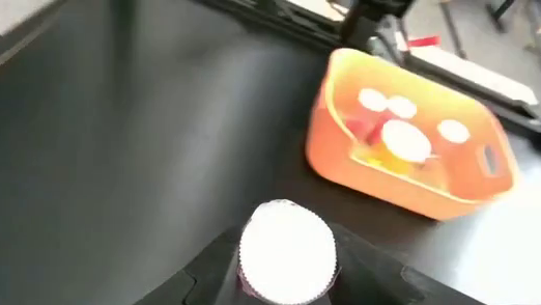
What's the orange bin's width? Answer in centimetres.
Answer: Around 19.8 centimeters.
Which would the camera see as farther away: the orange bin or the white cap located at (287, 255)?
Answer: The orange bin.
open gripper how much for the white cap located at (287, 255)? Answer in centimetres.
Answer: Around 2.5 centimeters.
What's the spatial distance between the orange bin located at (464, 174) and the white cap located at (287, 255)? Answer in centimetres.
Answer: Around 35.3 centimeters.
